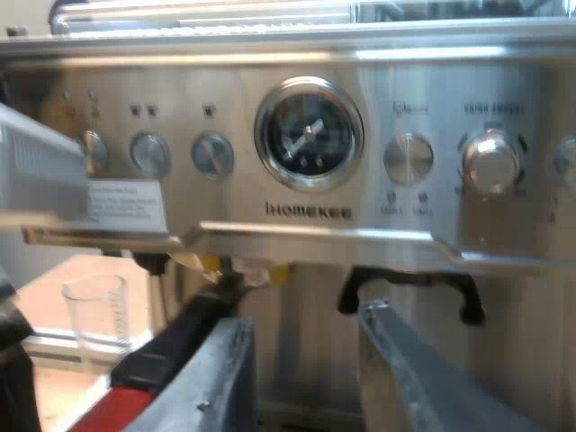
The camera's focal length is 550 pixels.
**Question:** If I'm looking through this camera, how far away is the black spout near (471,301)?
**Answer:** 29.9 cm

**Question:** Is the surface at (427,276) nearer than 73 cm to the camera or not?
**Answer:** Yes

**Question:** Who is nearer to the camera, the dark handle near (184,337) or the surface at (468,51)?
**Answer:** The surface at (468,51)

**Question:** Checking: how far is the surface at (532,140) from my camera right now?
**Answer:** 21.3 cm

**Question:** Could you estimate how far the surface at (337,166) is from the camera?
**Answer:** 23.8 cm

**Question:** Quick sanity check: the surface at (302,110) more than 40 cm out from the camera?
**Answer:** No

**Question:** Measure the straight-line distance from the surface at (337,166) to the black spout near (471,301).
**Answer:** 11.8 cm

